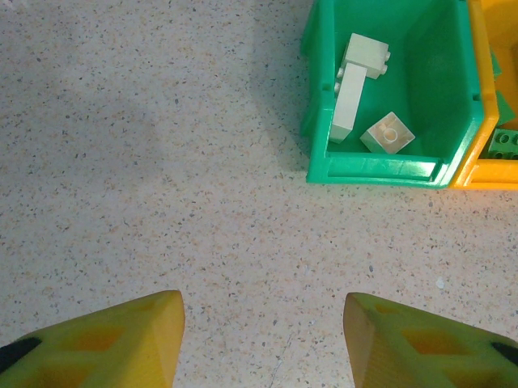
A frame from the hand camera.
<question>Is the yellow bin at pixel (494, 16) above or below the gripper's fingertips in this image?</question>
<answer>Above.</answer>
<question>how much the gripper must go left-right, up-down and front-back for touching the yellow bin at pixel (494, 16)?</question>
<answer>214 millimetres to the right, 88 millimetres up and 272 millimetres forward.</answer>
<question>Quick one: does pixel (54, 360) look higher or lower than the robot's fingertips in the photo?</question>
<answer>Lower.</answer>
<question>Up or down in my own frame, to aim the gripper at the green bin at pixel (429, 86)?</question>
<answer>Up.</answer>
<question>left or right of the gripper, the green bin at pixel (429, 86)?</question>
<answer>Right.</answer>
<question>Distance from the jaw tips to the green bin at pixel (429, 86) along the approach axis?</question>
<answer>Approximately 234 millimetres.</answer>
